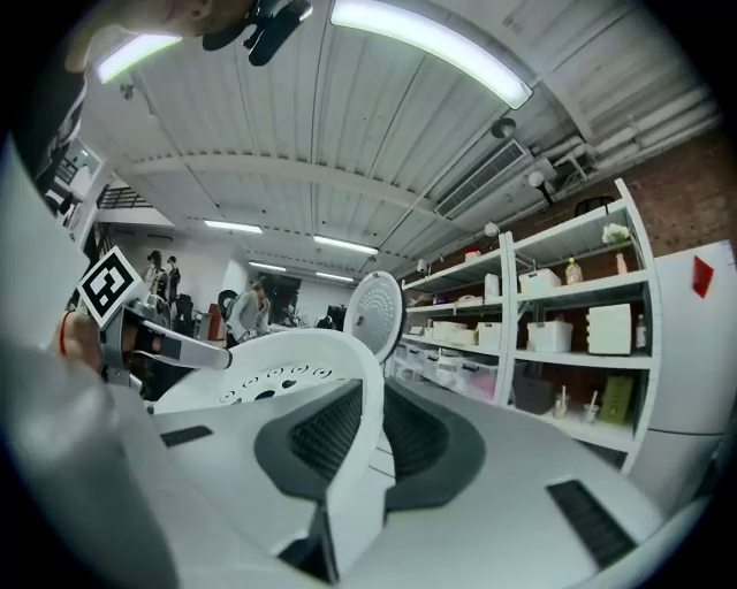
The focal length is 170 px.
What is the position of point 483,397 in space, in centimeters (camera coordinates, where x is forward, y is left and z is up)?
(113.1, -88.3, -81.7)

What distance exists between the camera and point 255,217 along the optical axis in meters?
2.951

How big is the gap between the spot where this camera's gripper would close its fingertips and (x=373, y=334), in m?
0.343

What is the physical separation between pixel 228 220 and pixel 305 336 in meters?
4.510

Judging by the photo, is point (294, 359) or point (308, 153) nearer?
point (294, 359)

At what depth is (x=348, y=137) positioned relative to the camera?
1.382m

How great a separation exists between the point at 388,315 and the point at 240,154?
8.713 ft

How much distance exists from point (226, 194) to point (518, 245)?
402.8cm

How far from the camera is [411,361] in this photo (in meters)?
2.103

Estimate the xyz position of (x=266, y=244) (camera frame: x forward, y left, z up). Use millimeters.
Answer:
(4162, 2844, 1371)

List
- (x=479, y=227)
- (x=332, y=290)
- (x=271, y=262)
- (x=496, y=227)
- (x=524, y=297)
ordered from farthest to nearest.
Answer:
(x=332, y=290)
(x=271, y=262)
(x=479, y=227)
(x=496, y=227)
(x=524, y=297)

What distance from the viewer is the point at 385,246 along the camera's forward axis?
12.312 ft

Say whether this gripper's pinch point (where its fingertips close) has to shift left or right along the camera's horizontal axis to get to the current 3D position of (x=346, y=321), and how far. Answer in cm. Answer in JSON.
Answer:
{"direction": "left", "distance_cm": 7.9}

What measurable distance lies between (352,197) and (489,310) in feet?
7.496

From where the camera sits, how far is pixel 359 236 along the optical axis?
3.450m

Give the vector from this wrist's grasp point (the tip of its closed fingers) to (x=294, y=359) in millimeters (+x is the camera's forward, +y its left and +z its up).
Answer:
(69, 79, -18)

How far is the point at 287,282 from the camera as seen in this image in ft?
17.178

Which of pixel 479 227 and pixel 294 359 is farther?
pixel 479 227

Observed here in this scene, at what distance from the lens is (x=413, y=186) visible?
6.471 feet

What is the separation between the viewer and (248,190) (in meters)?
2.146

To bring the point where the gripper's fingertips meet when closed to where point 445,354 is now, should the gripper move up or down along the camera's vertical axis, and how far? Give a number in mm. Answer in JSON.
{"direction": "down", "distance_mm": 582}

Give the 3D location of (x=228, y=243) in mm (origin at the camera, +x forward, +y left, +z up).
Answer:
(3937, 4012, 1455)

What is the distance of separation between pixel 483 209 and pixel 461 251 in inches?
36.75

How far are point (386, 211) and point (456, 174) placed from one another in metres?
1.177

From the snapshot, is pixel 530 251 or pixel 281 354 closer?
pixel 281 354

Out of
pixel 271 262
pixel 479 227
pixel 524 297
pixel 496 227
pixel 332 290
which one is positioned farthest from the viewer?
pixel 332 290

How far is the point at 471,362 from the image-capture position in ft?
4.189
